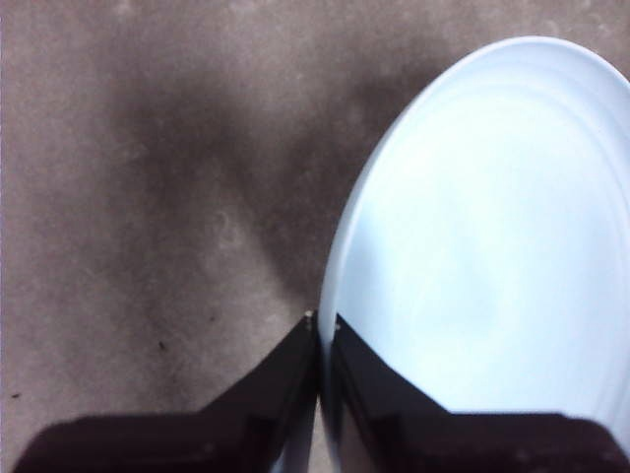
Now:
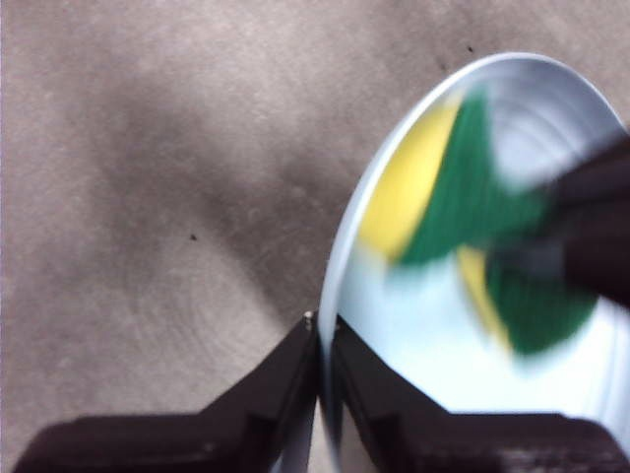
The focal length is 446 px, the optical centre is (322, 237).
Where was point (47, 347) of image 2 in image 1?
[261, 302]
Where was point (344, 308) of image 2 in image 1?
moved
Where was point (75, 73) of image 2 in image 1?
[325, 64]
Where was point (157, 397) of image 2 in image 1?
hidden
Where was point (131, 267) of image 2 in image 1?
hidden
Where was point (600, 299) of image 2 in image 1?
out of view
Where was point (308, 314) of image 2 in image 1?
on the gripper
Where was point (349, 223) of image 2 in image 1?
moved
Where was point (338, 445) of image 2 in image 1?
on the gripper
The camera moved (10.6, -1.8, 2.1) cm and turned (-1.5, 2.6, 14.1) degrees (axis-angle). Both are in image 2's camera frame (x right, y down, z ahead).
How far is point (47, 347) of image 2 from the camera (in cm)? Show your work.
In image 1: (261, 302)
Lens distortion: small
Corrected for the turn = (261, 302) rotated by (1.5, -2.6, -14.1) degrees = (257, 306)
Shift in x = 257 - 47 = 210 px
Pixels from centre = 257 - 322 = -65 px
Depth = (focal length * move right - pixels from centre * move ahead) / shift = (446 * 10.6 - (-65) * 2.1) / 210 = (4727.6 - (-136.5)) / 210 = 4864.1 / 210 = 23.2 cm
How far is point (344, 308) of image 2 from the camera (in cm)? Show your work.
In image 1: it moved, so can't triangulate
Estimated depth ~ 13.6 cm
